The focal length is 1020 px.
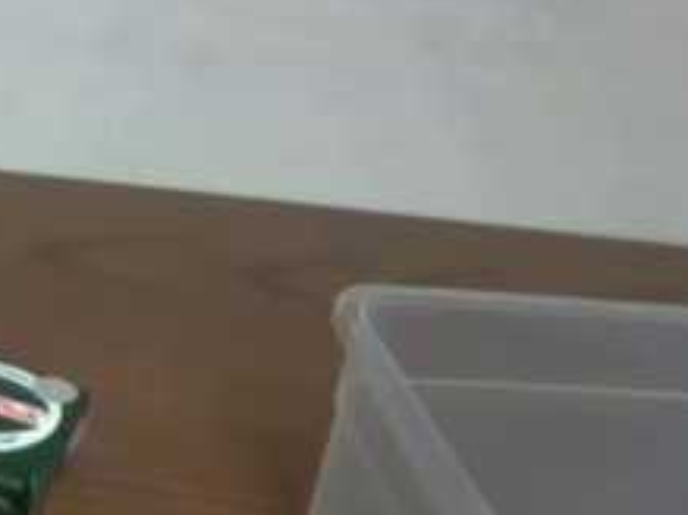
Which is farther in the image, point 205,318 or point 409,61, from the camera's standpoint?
point 409,61

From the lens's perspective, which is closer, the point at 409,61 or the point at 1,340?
the point at 1,340

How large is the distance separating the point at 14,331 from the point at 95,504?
0.384 ft

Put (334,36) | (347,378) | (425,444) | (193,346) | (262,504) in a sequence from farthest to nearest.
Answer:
(334,36) > (193,346) > (262,504) > (347,378) > (425,444)

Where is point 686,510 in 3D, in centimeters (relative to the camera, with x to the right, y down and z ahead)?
(13.0, 10.0, 43.7)

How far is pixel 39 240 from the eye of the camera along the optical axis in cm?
52.6

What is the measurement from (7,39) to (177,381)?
0.788 ft

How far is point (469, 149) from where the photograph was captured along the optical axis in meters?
0.67

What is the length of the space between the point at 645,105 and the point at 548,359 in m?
0.35

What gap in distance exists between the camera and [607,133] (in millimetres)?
692

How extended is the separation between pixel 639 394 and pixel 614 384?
1.1cm

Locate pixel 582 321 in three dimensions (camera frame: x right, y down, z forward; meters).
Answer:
(0.077, 0.023, 0.375)

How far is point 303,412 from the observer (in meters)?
0.45

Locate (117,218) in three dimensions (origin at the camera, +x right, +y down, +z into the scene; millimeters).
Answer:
(-129, -23, 574)

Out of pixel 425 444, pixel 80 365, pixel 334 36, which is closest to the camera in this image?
pixel 425 444

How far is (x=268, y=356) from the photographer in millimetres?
483

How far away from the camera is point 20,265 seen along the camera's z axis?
1.631 feet

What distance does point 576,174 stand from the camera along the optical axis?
701 millimetres

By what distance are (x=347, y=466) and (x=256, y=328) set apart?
184 millimetres

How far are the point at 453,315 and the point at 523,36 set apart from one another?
33.3 cm

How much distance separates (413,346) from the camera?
34.9 centimetres

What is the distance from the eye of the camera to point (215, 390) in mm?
446
